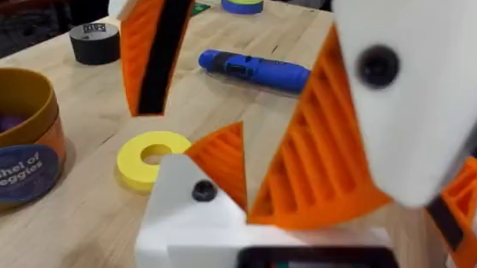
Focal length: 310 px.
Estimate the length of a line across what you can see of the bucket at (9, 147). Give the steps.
Physical size ~ 15.1 cm
Opposite edges: (18, 68), (18, 205)
Apparent size = 205 - 68 = 137 px
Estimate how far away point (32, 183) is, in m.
0.312
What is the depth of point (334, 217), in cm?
11.0
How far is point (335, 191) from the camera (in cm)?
10.8
